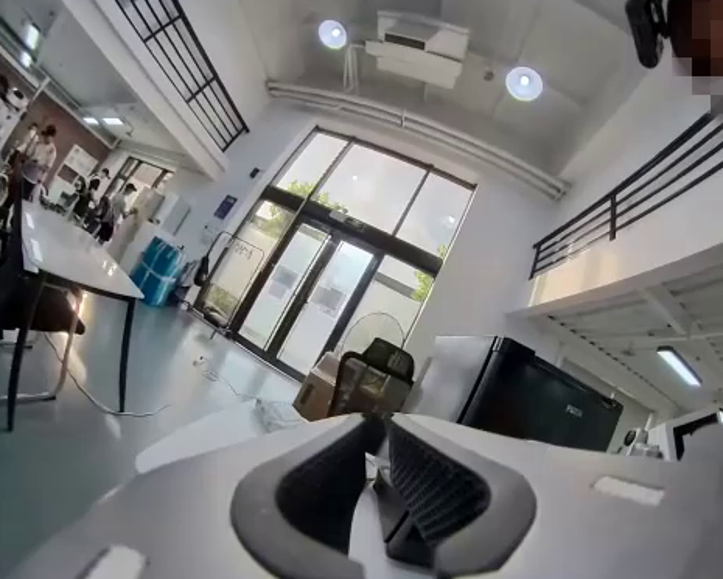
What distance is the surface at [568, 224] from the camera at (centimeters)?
About 247.6cm from the camera.
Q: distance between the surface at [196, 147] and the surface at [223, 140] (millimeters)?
Around 913mm.
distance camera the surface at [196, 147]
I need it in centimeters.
Looks like 319.4cm.
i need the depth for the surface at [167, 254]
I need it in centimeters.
Roughly 276.7cm from the viewpoint.
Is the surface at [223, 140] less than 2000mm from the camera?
nope
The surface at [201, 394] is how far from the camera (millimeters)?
I'd estimate 1684mm.
